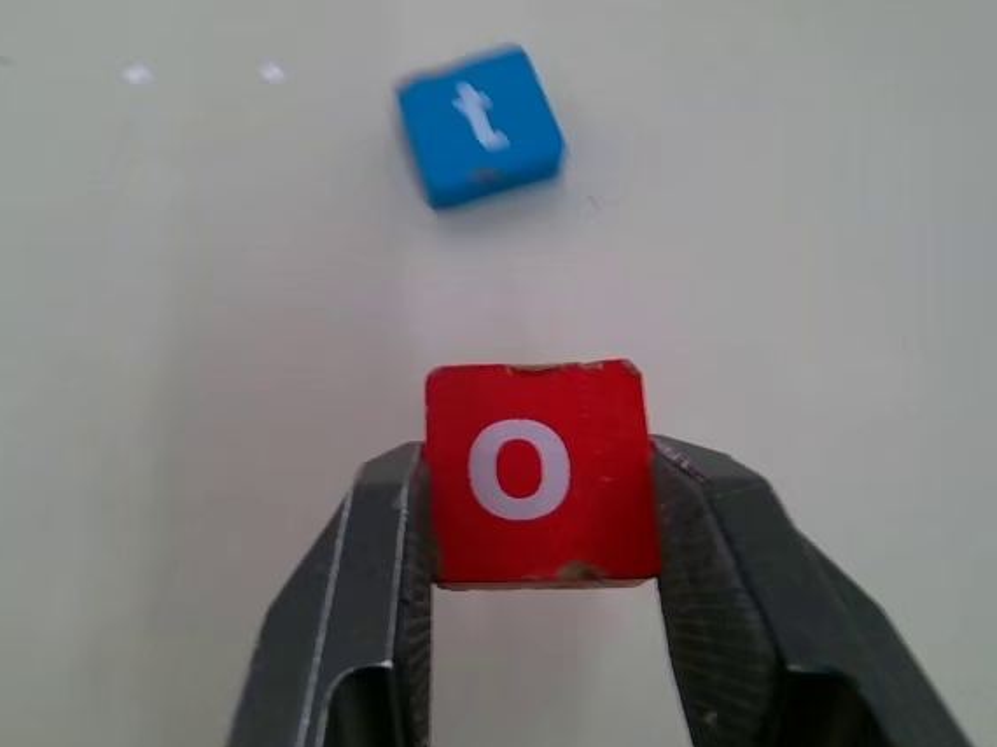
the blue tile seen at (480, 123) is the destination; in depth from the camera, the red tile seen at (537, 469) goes farther
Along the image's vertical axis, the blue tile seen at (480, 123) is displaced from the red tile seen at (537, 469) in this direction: up.
